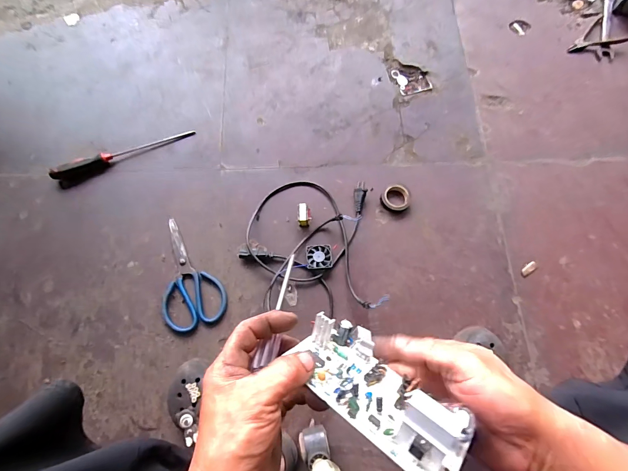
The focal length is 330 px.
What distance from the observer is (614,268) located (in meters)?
0.678

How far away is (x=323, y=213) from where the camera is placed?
702 millimetres

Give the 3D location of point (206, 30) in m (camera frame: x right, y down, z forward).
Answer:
(-0.269, -0.513, 0.833)

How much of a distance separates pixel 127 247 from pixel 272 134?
1.269 feet

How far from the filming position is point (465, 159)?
0.742 metres

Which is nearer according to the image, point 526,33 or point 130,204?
point 130,204

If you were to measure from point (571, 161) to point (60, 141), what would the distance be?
1138mm

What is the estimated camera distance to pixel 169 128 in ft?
2.497

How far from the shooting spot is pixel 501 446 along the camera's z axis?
23.2 cm

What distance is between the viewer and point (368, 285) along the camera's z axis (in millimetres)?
655

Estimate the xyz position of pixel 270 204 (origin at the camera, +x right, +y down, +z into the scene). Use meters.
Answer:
(-0.092, -0.065, 0.705)

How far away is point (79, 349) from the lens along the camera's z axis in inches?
24.05

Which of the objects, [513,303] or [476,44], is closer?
[513,303]

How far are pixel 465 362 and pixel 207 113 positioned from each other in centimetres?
73.4

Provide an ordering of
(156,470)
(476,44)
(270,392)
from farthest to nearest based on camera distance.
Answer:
(476,44), (156,470), (270,392)

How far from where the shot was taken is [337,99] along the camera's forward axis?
2.561 ft

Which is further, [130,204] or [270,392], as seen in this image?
[130,204]

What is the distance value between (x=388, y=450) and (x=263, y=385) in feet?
0.305

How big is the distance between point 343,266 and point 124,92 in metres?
0.643

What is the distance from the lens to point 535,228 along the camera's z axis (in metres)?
0.702

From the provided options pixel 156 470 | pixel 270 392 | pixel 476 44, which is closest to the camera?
pixel 270 392

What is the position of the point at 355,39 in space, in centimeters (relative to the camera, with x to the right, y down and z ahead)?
(10.5, -49.5, 83.9)

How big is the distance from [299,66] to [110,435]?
0.847 metres
